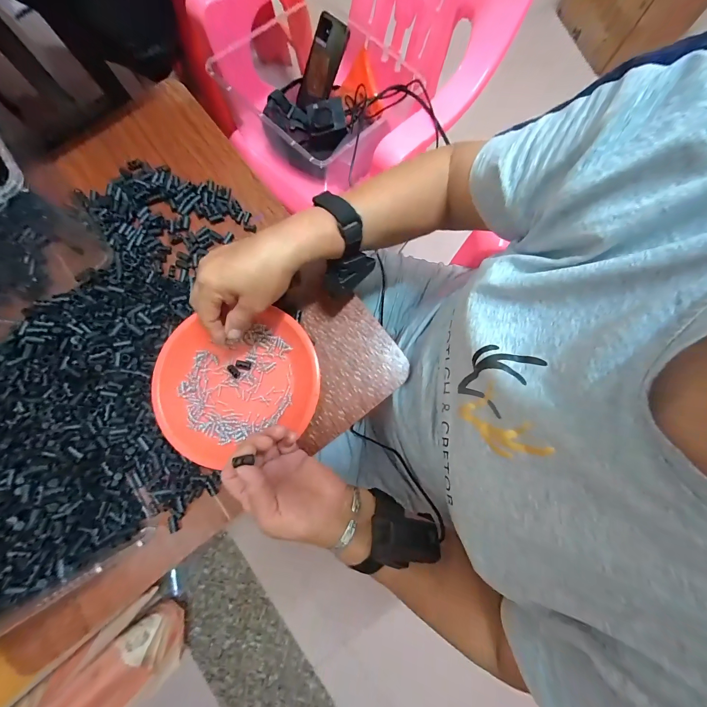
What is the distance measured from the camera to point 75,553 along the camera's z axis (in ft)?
1.10

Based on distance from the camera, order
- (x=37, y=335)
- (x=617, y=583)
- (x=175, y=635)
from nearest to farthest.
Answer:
(x=617, y=583) < (x=37, y=335) < (x=175, y=635)

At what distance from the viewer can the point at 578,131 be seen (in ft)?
0.67

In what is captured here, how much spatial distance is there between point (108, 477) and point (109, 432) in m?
0.05

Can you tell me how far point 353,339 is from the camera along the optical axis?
401 mm

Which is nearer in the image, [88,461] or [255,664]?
[88,461]

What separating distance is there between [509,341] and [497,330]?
0.041 feet

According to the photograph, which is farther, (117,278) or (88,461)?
(117,278)

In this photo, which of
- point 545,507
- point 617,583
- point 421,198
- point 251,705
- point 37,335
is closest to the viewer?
point 617,583

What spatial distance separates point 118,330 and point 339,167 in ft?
1.75

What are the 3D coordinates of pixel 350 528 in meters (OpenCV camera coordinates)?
(-0.003, 0.160, 0.280)

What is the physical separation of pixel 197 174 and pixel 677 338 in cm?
53.5

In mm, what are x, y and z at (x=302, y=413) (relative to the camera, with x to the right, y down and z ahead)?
(-60, 71, 361)

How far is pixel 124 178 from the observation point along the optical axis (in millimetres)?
432

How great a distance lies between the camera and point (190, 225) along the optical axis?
0.42 m

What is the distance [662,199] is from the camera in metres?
0.16

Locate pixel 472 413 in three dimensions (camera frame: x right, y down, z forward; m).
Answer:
(0.094, 0.048, 0.243)

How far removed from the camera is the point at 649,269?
0.534ft

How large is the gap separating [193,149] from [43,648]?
0.65 m

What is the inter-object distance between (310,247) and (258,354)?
16.1 cm

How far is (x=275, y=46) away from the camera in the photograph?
1.02 meters

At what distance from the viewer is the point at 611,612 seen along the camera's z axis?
0.530 feet

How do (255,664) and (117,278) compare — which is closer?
(117,278)
